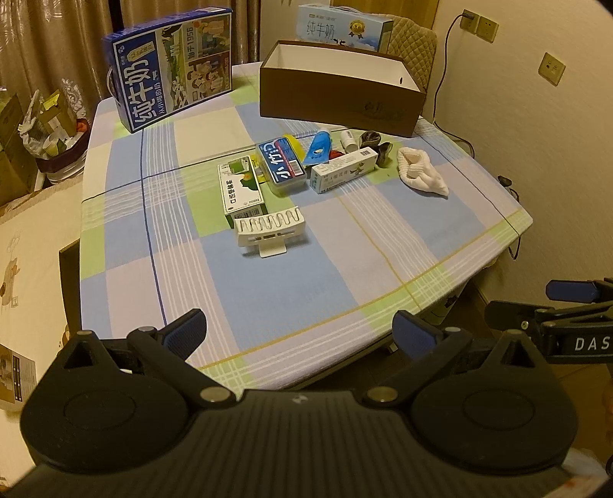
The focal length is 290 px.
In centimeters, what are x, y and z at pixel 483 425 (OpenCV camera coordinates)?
(3.9, 3.7, 4.4)

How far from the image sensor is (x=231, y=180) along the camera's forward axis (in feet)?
1.335

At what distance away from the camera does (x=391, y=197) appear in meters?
0.455

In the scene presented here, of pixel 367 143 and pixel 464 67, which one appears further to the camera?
pixel 464 67

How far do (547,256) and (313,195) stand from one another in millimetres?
955

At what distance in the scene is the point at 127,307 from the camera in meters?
0.312

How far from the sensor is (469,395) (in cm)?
5.5

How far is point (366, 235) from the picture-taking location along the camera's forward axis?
40.4 cm

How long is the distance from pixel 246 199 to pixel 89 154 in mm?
433

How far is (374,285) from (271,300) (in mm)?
132

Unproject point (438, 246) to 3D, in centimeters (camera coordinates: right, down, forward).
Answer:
(20.7, -0.9, 40.1)

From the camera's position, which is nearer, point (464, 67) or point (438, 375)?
point (438, 375)

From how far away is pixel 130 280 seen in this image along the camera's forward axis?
33.3 cm

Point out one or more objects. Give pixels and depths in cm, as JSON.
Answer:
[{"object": "long white carton", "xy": [343, 169], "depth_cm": 43.6}, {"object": "green-and-white carton", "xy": [241, 190], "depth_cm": 39.2}, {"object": "open brown box", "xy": [341, 90], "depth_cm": 50.2}, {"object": "blue label", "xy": [284, 165], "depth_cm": 42.3}, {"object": "white slotted rack", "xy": [270, 228], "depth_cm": 34.6}, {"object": "blue milk carton", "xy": [172, 67], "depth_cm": 47.7}]

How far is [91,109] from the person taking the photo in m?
1.044

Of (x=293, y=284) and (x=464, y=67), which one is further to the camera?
(x=464, y=67)

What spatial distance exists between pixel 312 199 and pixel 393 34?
0.843m

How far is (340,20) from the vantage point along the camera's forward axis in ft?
2.026
